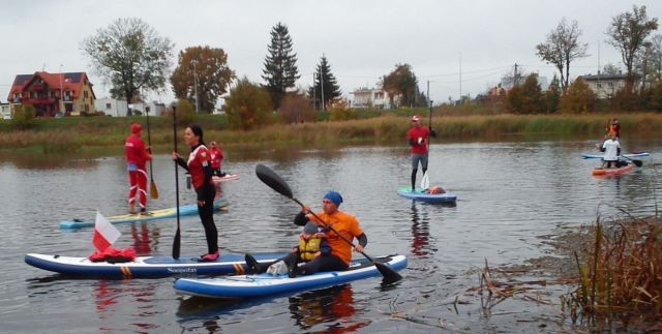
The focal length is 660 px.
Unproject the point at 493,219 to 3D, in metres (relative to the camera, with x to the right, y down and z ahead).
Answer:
(3.49, 1.13, 14.23)

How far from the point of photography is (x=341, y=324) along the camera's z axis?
760 cm

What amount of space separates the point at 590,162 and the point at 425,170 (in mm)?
12638

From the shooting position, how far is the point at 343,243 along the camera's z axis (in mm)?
9312

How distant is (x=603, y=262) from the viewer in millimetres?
7078

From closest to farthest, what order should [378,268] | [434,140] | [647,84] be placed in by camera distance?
[378,268]
[434,140]
[647,84]

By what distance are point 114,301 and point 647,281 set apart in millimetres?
6461

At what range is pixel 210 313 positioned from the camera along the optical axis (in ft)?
26.8

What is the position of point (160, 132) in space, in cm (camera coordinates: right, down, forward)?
(-1587, -318, 6200)

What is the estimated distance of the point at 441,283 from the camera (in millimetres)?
9125

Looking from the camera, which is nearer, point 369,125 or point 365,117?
point 369,125

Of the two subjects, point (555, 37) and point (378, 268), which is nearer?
point (378, 268)

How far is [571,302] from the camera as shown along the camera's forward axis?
7461 millimetres

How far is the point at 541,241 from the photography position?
11.6 meters

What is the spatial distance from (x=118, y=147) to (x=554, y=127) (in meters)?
37.4

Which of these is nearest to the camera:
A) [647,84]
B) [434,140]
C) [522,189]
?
[522,189]

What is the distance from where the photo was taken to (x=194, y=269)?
32.0 feet

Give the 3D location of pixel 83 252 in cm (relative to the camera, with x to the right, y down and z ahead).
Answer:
(-443, 154, 1190)

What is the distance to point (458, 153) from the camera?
121ft

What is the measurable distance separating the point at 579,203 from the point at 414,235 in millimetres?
5501

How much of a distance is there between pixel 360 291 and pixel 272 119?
57.9 meters

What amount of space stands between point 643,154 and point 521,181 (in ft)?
26.8
